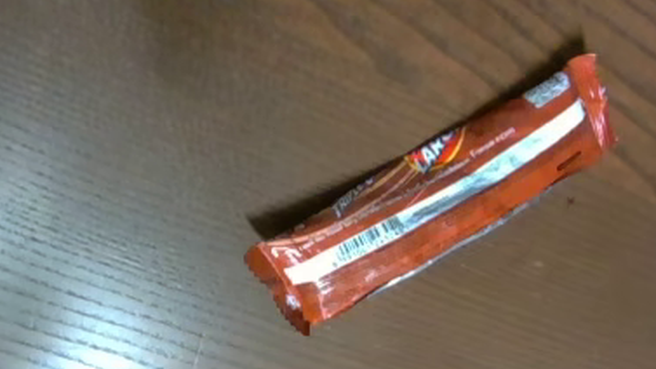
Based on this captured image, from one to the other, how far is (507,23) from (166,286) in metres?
0.19

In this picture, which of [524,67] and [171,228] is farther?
[524,67]

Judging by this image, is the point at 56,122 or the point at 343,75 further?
the point at 343,75

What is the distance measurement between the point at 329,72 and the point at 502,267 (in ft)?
0.45

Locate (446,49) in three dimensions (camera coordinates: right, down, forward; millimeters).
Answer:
(51, -58, 255)

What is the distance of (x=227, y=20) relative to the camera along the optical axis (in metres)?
0.23

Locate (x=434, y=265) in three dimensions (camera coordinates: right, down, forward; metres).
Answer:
(0.052, 0.040, 0.283)

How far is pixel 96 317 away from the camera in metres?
0.24

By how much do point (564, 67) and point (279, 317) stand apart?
0.562ft

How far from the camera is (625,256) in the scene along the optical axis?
0.32 m

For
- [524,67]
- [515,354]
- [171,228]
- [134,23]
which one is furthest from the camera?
[515,354]

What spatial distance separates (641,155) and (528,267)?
80 mm

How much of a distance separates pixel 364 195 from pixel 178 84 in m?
0.09

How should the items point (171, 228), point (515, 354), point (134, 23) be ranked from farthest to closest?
point (515, 354) > point (171, 228) > point (134, 23)

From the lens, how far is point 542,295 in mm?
308

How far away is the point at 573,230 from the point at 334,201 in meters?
0.13

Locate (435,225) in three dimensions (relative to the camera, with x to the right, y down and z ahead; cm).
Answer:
(4.5, 1.8, 24.6)

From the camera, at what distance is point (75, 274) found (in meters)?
0.23

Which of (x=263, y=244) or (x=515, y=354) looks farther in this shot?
(x=515, y=354)

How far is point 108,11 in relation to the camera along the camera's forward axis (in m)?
0.21

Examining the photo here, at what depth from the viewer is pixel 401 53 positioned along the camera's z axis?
9.83 inches

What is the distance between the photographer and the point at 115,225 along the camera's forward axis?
9.13 inches

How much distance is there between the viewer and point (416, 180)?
252 millimetres
